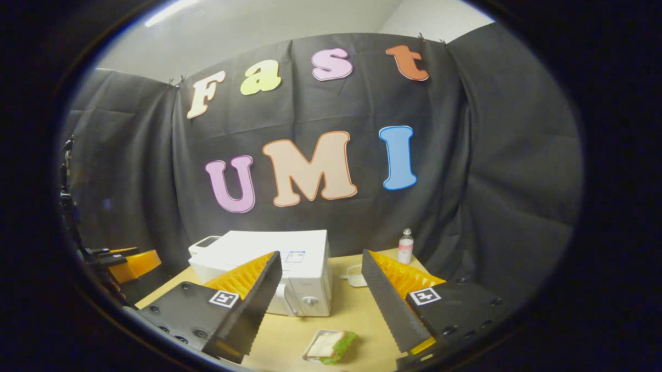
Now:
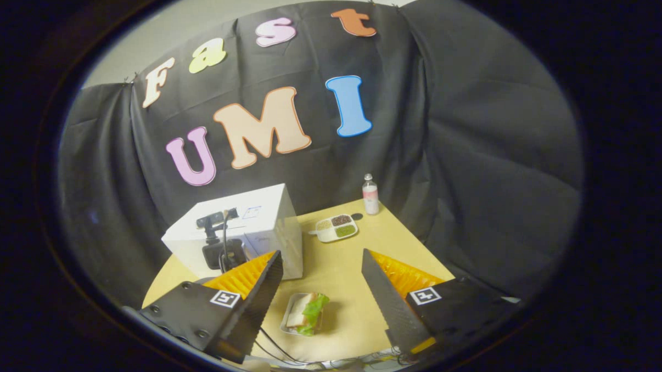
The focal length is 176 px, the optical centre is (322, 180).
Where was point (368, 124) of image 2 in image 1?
[413, 179]
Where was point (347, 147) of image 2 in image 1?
[390, 200]
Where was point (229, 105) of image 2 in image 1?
[280, 140]
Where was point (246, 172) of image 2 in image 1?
[287, 211]
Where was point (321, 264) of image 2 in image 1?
[349, 307]
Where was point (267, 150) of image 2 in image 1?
[312, 193]
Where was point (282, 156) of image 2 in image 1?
[326, 201]
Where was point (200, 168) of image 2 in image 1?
[238, 196]
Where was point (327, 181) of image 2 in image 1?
[366, 230]
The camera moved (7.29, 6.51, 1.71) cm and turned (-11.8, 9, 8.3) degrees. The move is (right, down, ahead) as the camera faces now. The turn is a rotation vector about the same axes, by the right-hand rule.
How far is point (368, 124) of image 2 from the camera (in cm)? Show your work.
Match in image 1: (413, 179)
Lens distortion: too large to triangulate
Depth ≈ 71.1 cm
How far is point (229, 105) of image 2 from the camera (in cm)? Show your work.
Match in image 1: (280, 140)
Lens distortion: too large to triangulate
Depth ≈ 59.5 cm
